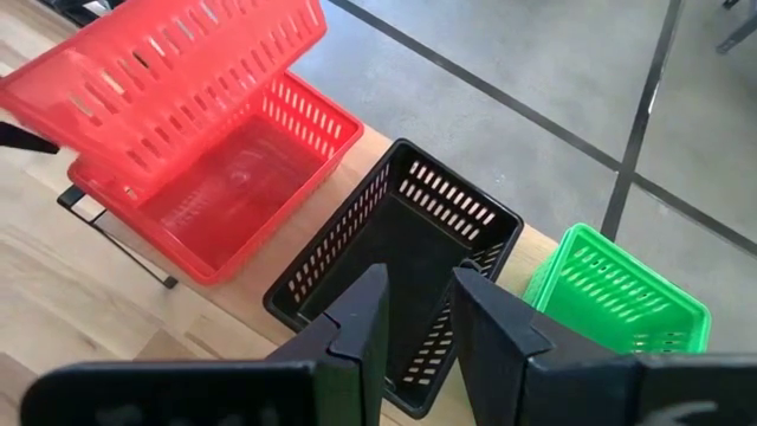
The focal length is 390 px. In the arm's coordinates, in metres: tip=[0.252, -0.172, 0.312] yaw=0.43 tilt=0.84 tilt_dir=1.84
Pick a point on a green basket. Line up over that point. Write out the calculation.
Green basket: pixel (615, 290)
Spot straight below the gripper: (338, 372)
Gap right in the image ≈ 0.199 m
Gap up in the image ≈ 0.050 m
Image right, in the arm's axes = (cos(yaw), sin(yaw)) = (cos(0.43), sin(0.43)) = (0.909, 0.417)
Image up, in the arm's axes = (-sin(yaw), cos(yaw)) = (-0.417, 0.909)
Move = gap right × image right + gap up × image up = 0.199 × (0.909, 0.417) + 0.050 × (-0.417, 0.909) = (0.160, 0.128) m
Goal = tip + move = (0.252, -0.172) + (0.160, 0.128) = (0.412, -0.044) m
Length of the move = √(0.160² + 0.128²) = 0.205 m
Lined up already (within 0.02 m)? 0.205 ≥ 0.02, so no
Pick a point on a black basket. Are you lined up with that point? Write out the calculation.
Black basket: pixel (402, 247)
Spot straight below the gripper: (338, 372)
Gap right in the image ≈ 0.036 m
Gap up in the image ≈ 0.084 m
Image right, in the arm's axes = (cos(yaw), sin(yaw)) = (cos(0.43), sin(0.43)) = (0.909, 0.417)
Image up, in the arm's axes = (-sin(yaw), cos(yaw)) = (-0.417, 0.909)
Move = gap right × image right + gap up × image up = 0.036 × (0.909, 0.417) + 0.084 × (-0.417, 0.909) = (-0.002, 0.091) m
Goal = tip + move = (0.252, -0.172) + (-0.002, 0.091) = (0.250, -0.081) m
Length of the move = √((-0.002)² + 0.091²) = 0.091 m
Lined up (within 0.02 m)? 0.091 ≥ 0.02, so no
